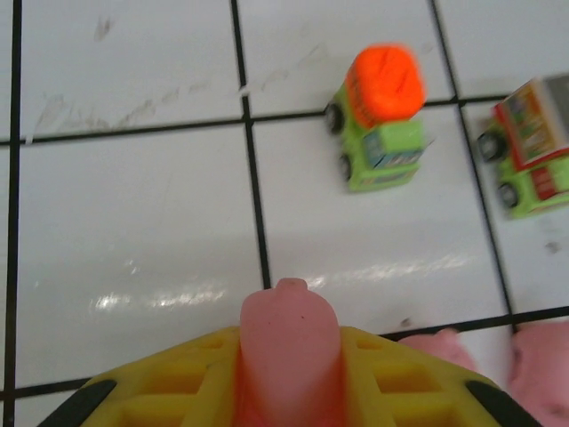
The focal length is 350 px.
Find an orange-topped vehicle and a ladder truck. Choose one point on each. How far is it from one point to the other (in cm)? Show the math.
Orange-topped vehicle: at (380, 124), depth ≈ 12.9 cm
Ladder truck: at (533, 143), depth ≈ 13.3 cm
Difference in the image plane ≈ 6.0 cm
Depth difference = 13.3 - 12.9 = 0.4 cm
Total distance = √(difference in the image plane² + depth difference²) = √(6.0² + 0.4²) = 6.0 cm
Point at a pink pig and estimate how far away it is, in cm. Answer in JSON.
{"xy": [290, 316], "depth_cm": 8.4}
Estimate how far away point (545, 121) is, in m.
0.13
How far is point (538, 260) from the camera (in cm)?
15.2
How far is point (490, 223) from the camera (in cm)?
15.4
